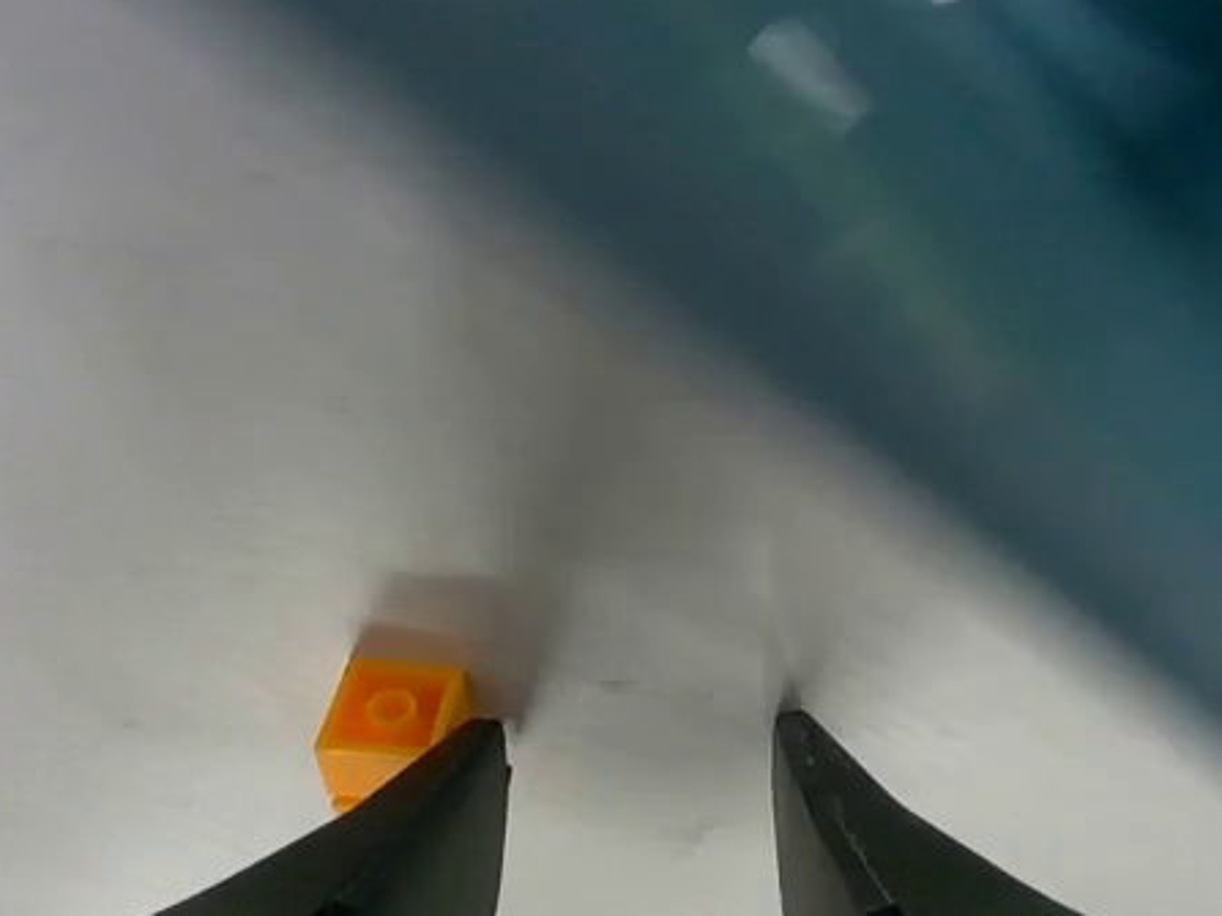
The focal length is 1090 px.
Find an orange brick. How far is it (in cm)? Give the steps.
Pixel: (392, 709)
Edge pixels: (318, 762), (437, 665)
Apparent size = √((437 − 318)² + (762 − 665)²) = 154 px
Physical size ≈ 2.0 cm
Distance = focal length × physical size / apparent size = 1090 × 2.0 / 154 = 14.2 cm
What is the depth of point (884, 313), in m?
0.107
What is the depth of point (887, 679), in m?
0.143
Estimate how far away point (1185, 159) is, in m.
0.095
